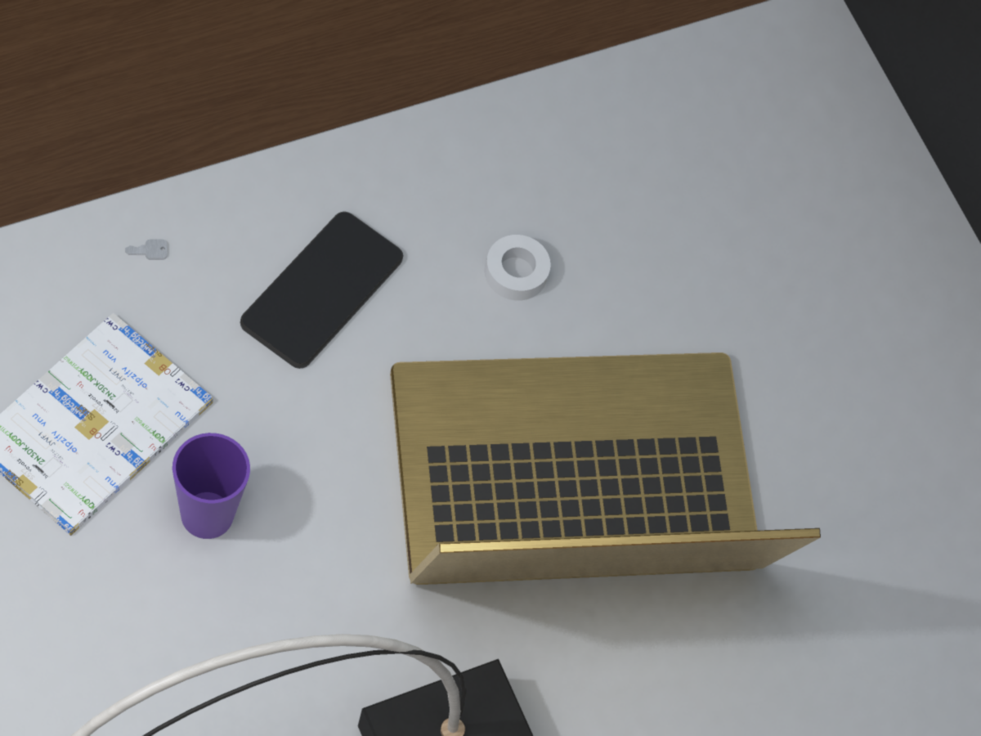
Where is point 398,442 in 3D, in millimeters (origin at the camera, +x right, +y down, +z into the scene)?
(-81, 66, 2416)

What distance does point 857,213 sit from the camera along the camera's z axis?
2.602 meters

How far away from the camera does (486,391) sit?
96.43 inches

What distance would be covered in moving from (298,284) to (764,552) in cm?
50.1

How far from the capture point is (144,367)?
2.418 metres

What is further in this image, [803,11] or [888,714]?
[803,11]

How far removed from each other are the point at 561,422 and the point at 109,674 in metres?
0.462

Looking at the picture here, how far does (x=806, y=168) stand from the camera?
261.7cm

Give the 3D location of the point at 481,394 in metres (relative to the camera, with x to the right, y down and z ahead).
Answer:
(-0.008, 0.024, 2.447)

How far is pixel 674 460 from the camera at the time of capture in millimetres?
2441

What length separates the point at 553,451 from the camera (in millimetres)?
2430

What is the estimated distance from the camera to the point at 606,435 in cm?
244.4

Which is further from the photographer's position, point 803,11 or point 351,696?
point 803,11

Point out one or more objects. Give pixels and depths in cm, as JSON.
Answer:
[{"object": "book", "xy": [95, 423], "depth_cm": 238.7}, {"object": "laptop", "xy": [576, 469], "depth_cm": 242.5}]

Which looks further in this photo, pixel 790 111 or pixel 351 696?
pixel 790 111

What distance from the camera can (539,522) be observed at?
2396mm

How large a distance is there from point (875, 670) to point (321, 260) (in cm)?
62.0

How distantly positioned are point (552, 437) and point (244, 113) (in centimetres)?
105.7
